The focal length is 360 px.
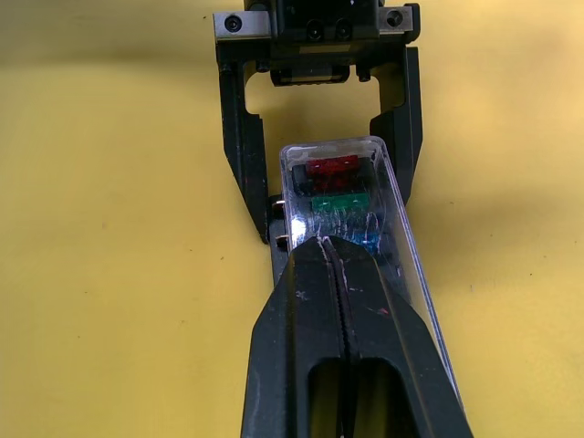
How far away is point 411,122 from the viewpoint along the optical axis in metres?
0.135

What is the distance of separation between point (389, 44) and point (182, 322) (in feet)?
0.413

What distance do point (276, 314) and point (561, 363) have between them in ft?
0.352

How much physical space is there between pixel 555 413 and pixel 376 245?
0.076m

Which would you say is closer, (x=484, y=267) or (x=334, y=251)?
(x=334, y=251)

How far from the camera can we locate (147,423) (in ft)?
0.367

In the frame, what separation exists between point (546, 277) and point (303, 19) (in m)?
0.125

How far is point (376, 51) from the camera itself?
0.438ft

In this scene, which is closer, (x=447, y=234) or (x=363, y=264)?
(x=363, y=264)

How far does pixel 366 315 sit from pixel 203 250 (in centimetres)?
8.8

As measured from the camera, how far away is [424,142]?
154mm

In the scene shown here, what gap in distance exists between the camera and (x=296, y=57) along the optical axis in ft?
0.432

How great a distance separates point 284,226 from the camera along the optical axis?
0.130 metres

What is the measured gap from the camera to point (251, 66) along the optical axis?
0.135m

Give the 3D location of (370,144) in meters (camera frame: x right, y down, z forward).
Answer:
(0.028, -0.026, 0.126)

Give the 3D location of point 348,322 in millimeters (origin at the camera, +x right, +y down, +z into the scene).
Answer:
(10, 18, 62)

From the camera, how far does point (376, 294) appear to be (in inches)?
2.66

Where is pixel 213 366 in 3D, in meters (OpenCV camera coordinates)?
(-0.026, 0.050, 0.118)

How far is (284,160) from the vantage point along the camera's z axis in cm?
12.4

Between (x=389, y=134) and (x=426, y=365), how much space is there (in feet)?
0.330

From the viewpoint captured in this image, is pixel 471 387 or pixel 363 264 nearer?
pixel 363 264
